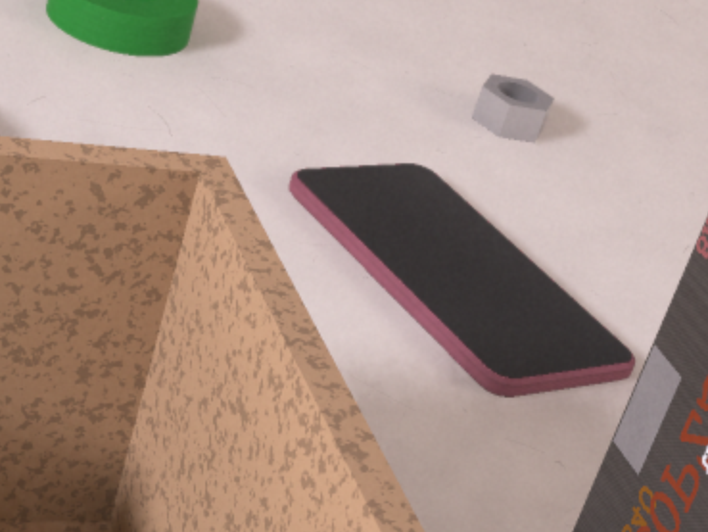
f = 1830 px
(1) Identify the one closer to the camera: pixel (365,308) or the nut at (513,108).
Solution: Pixel (365,308)
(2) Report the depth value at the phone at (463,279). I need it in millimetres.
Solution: Roughly 705 mm
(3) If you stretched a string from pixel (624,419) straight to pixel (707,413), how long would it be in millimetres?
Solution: Roughly 31 mm
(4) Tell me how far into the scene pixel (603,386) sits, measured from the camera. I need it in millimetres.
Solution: Roughly 680 mm
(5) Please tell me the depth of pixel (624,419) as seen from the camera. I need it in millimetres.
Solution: Roughly 423 mm
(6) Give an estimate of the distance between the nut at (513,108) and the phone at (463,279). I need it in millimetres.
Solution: Roughly 163 mm
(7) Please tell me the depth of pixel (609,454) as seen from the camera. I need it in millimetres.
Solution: Roughly 428 mm
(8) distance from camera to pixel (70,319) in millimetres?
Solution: Roughly 486 mm
